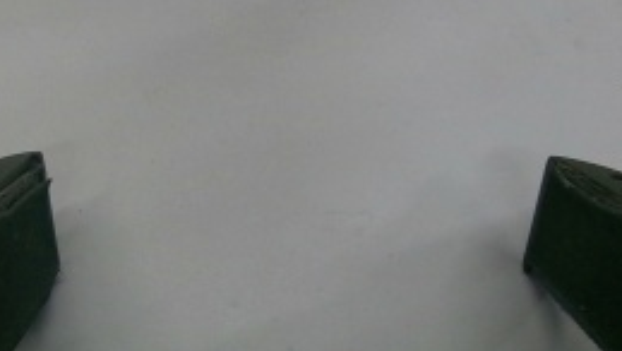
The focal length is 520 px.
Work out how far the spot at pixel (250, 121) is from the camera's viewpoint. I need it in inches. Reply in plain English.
Roughly 4.4 inches.
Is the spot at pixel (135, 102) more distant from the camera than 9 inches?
No.
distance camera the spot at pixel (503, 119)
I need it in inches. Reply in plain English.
Looks like 4.7 inches.
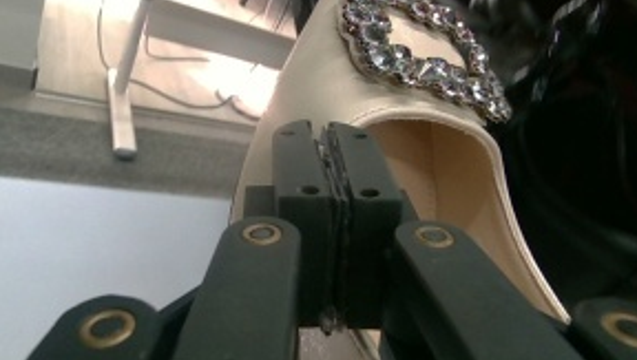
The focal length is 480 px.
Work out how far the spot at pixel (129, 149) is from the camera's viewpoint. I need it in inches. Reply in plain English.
Roughly 56.4 inches.
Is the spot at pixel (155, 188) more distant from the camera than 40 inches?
Yes.
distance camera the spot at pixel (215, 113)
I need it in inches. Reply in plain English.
Looks like 75.8 inches.
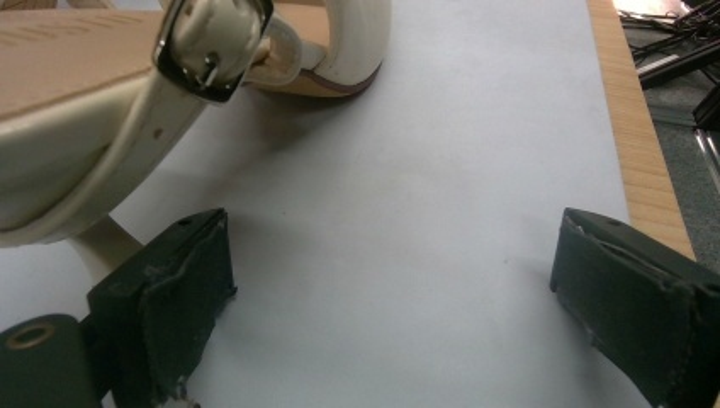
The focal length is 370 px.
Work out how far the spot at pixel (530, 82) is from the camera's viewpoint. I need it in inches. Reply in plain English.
Roughly 6.3 inches.
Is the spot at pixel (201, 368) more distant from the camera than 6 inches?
No.
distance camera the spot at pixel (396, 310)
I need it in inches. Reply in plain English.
Looks like 3.9 inches.
